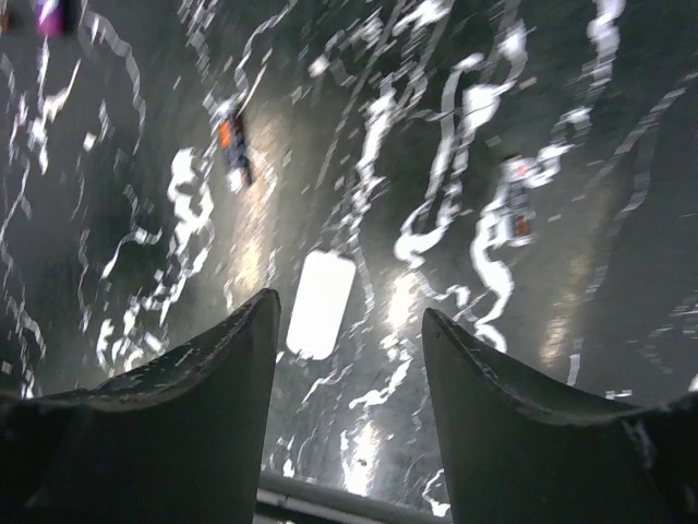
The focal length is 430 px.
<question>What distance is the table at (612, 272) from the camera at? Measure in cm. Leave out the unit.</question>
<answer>21.9</answer>
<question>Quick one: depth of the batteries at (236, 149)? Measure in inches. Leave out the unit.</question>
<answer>8.6</answer>
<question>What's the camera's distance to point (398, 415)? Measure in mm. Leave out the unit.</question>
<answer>264</answer>
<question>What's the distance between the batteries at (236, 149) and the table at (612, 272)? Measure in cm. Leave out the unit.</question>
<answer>20.4</answer>
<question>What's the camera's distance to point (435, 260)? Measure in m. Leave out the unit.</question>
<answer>0.230</answer>
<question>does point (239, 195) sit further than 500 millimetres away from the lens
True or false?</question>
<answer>false</answer>
